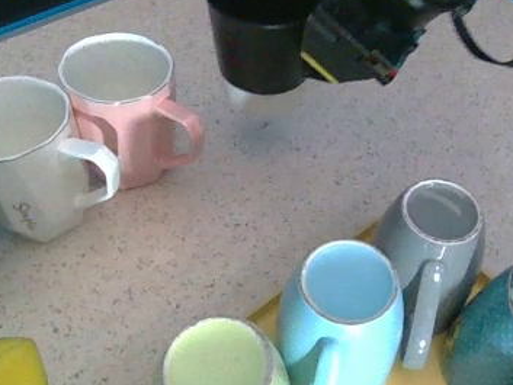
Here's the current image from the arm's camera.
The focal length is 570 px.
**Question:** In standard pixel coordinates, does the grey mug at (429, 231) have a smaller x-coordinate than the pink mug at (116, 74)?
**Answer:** No

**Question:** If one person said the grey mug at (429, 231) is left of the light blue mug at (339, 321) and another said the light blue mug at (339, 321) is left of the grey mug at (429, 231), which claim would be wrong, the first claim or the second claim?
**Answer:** The first claim

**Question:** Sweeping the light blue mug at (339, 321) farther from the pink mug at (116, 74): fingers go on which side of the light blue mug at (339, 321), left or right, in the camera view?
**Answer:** Left

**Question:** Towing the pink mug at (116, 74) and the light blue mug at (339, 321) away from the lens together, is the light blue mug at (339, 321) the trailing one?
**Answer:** Yes

